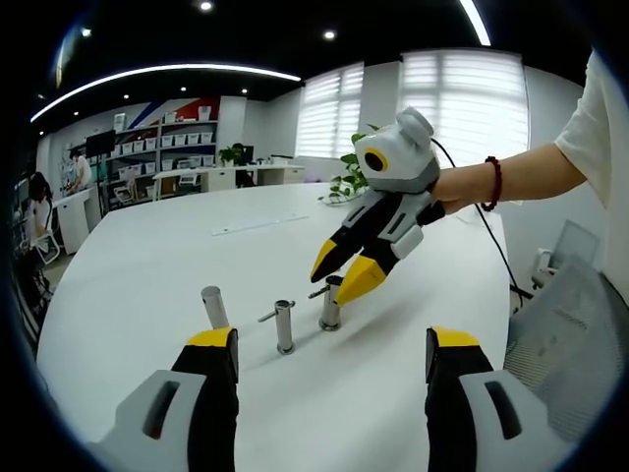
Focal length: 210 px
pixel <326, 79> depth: 10.6 ft.
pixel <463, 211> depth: 3.5 ft.
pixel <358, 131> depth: 9.6 ft.
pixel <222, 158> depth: 9.6 ft.
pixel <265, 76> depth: 12.2 ft.
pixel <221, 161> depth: 9.8 ft.
